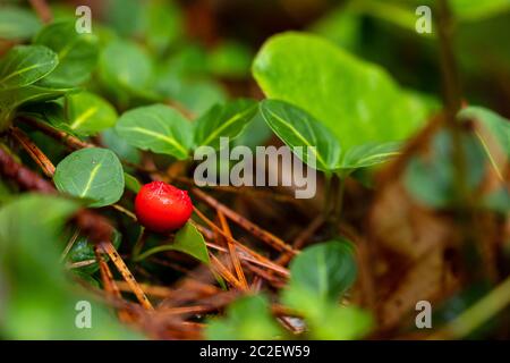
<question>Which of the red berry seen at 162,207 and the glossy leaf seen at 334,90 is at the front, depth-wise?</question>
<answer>the red berry</answer>
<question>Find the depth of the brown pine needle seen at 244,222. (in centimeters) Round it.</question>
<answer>~16 centimeters</answer>
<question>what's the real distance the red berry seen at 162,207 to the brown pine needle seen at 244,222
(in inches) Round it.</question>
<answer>~1 inch</answer>
